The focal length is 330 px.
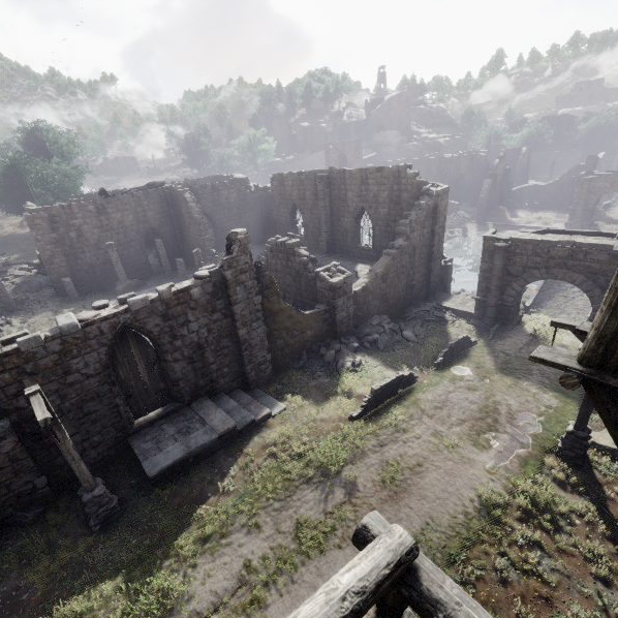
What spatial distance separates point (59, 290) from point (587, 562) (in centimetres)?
3214

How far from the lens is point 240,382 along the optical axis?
14598 mm

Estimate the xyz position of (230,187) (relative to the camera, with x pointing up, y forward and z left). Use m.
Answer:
(11.94, 32.82, 7.69)

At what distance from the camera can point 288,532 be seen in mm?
8792

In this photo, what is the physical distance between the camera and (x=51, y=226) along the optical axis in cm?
2393

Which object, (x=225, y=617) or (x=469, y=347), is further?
(x=469, y=347)

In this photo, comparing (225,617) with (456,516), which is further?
(456,516)

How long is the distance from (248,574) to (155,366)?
739 centimetres

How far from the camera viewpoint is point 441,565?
26.0 feet

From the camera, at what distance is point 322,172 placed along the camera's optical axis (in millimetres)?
27535

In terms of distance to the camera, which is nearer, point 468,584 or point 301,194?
point 468,584

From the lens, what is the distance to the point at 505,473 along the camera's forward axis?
10.2m

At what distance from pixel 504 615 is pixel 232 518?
6.87m

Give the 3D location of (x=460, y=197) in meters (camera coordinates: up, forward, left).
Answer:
(19.37, 58.43, -26.46)

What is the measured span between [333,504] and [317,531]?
2.88 ft

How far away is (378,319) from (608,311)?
14.2 meters

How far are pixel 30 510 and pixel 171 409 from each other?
4783 mm

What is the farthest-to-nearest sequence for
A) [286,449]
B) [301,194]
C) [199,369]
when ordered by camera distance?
[301,194] > [199,369] > [286,449]

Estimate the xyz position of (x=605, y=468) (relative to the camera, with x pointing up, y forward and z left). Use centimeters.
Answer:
(-503, 1036, -932)

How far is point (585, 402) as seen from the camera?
9913 mm

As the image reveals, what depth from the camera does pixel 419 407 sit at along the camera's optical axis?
13.0m

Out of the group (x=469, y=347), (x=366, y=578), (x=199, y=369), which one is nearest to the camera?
(x=366, y=578)

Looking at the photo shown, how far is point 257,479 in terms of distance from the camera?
10.5 m
